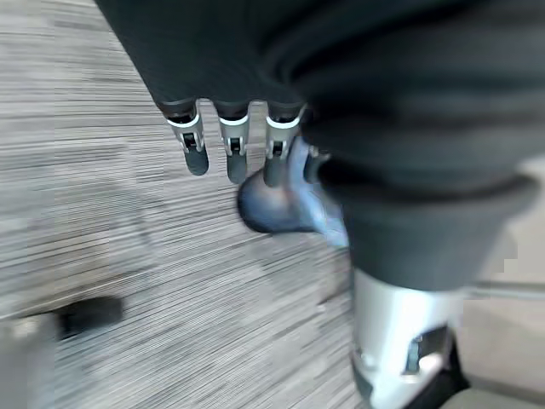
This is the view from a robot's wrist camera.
Of point <264, 358> and point <513, 70>, the more remote from the camera is point <264, 358>.
Relative to the camera, point <527, 330> sits at a depth of 861 millimeters.
From where the picture was taken, point <105, 341> is about 502 millimeters away.
The distance from the camera to point <359, 79> is 47 millimeters.
Going straight from point <105, 341> to point <359, 79> covers 620 millimeters.
The distance between the lens and point <43, 73> is 479 millimeters.
Between point <264, 358> and point <261, 251>, the distance is 261 millimeters.
